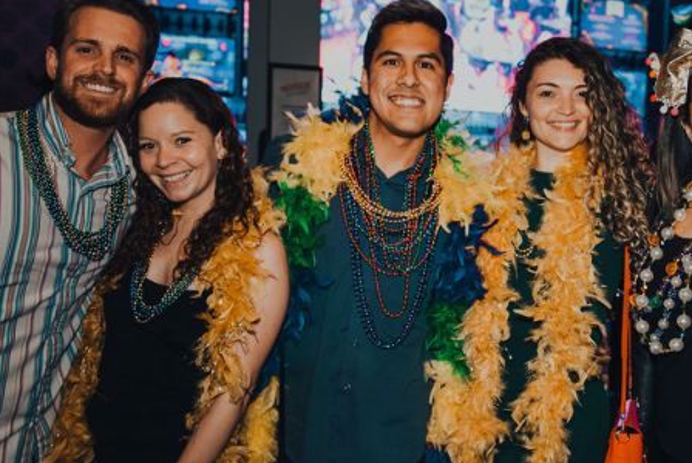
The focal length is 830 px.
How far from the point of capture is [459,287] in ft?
5.79

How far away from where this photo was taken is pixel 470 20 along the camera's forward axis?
11.4 meters

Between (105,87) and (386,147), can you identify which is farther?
(386,147)

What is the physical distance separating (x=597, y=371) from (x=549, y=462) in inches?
9.3

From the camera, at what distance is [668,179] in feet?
6.07

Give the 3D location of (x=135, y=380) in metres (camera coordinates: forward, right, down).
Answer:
(1.60, -0.40, 0.28)

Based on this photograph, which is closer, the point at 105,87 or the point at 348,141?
the point at 105,87

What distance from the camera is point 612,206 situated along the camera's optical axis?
1.85m

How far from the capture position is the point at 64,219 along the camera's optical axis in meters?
1.52

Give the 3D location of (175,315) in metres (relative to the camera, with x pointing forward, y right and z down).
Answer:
(1.62, -0.33, 0.16)

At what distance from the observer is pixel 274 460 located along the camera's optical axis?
5.86 feet

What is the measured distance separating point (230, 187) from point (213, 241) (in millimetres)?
134

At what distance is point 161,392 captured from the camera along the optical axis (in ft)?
5.28

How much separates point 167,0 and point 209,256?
10.7 metres

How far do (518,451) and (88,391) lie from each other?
896mm

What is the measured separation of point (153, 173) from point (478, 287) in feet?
2.36

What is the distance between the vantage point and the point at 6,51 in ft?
38.8

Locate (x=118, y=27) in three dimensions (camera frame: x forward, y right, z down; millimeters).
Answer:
(1584, -428, -386)

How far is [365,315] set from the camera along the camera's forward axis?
5.70 ft

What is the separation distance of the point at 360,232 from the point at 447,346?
31 centimetres
